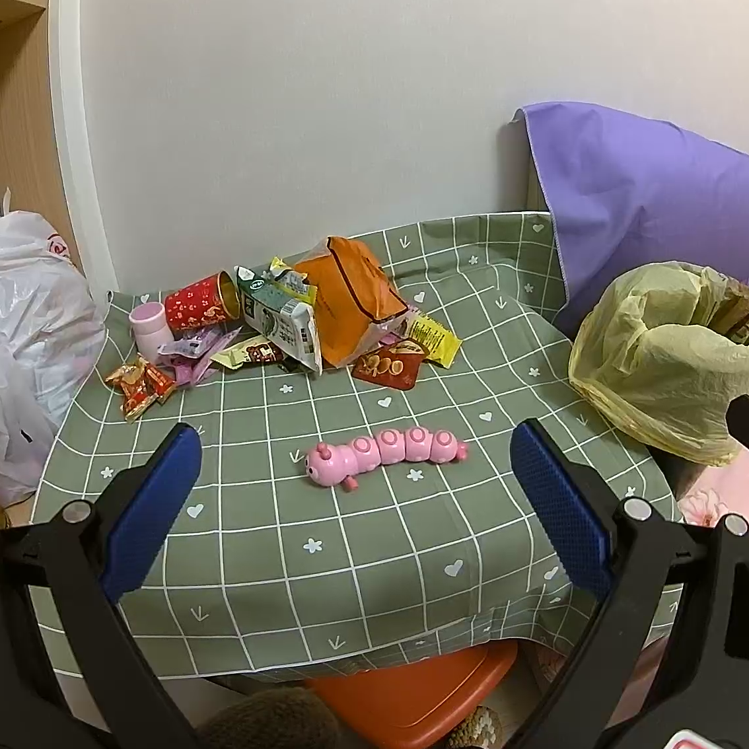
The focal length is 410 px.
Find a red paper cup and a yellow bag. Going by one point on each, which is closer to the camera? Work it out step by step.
Red paper cup: pixel (209, 301), depth: about 45.9 cm
Yellow bag: pixel (675, 340), depth: about 27.9 cm
Depths: 27.9 < 45.9
Answer: yellow bag
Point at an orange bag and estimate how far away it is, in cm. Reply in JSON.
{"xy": [359, 307], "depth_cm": 43.4}
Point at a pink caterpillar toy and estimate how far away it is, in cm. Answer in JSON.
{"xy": [330, 465], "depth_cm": 31.1}
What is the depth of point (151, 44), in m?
0.362
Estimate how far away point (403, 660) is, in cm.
41.1
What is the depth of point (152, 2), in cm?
33.1
